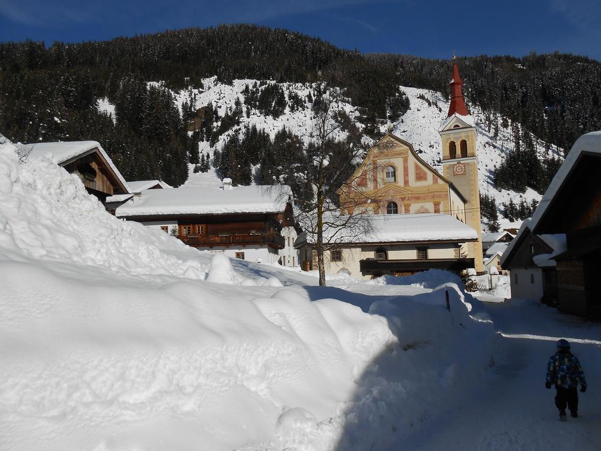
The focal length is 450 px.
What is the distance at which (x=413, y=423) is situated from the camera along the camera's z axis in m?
6.49

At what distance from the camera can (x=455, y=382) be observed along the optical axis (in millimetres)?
8508

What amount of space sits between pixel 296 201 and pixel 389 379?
1466 cm

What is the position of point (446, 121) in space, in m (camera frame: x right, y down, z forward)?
(17.49, -12.41, 53.69)

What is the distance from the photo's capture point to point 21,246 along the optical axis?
331 inches

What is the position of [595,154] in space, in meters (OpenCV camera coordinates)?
(9.37, -2.25, 14.21)

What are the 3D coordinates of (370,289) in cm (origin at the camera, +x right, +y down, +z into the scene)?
(374, 338, 2387)

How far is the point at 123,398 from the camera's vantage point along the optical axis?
4.02m

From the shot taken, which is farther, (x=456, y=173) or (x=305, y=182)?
(x=456, y=173)

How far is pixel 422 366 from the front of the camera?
8.32m

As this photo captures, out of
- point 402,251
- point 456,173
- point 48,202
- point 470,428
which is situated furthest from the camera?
point 456,173

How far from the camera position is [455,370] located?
28.7ft

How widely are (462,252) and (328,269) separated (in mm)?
11377

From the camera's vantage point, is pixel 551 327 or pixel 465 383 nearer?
pixel 465 383

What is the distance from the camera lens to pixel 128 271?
10.9 m

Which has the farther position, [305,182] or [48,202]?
[305,182]

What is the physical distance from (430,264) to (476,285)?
29.8 ft

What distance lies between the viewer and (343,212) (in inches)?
844

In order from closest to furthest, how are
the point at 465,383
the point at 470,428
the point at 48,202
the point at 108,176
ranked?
the point at 470,428, the point at 465,383, the point at 48,202, the point at 108,176

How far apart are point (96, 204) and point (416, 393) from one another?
33.4 feet

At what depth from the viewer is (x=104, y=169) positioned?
27961 millimetres

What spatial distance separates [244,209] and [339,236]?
891 cm

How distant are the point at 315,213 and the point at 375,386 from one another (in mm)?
15927
